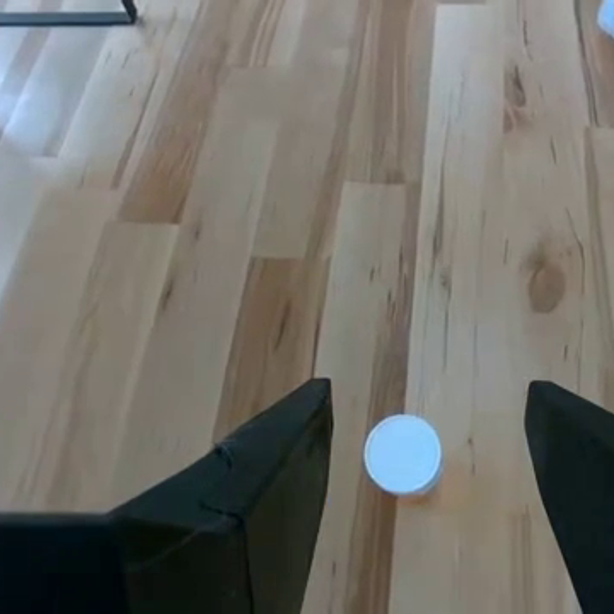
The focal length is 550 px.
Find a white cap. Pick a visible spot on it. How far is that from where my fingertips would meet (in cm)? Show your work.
Where the fingertips would meet: at (440, 408), depth ≈ 11.0 cm
White cap: at (403, 452), depth ≈ 18.5 cm
Forward = object depth − fingertip depth = 18.5 − 11.0 = 7.5 cm
Right of the fingertips ≈ -0.5 cm
Down from the fingertips ≈ 2.8 cm
Distance = √(forward² + right² + down²) = √(7.5² + (-0.5)² + 2.8²) = 8.0 cm
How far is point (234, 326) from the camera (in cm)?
27.7
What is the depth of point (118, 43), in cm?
36.6
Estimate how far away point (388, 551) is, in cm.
23.1
